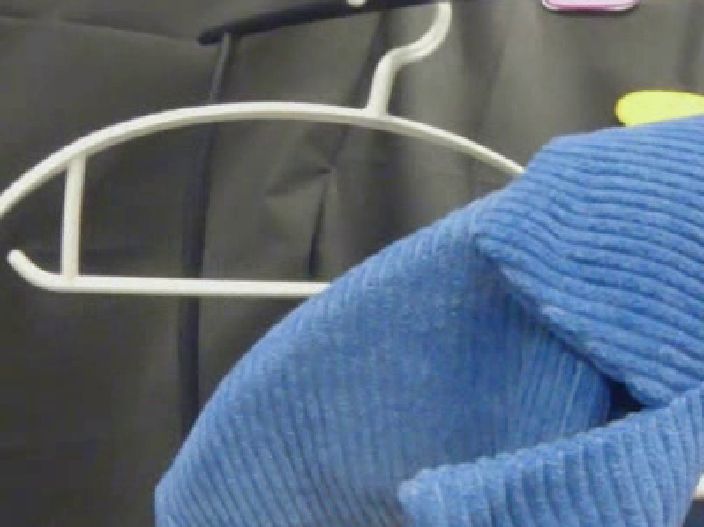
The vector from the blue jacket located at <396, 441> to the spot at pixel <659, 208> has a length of 8 cm.
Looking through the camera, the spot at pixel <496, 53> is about 95 cm away.
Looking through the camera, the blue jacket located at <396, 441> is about 13 cm away.
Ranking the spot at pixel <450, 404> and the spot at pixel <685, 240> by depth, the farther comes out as the spot at pixel <450, 404>.
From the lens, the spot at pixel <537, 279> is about 11 cm away.
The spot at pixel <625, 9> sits 79 cm from the camera.
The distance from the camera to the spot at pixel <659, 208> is 10 cm.
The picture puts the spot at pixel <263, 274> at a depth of 107 cm.
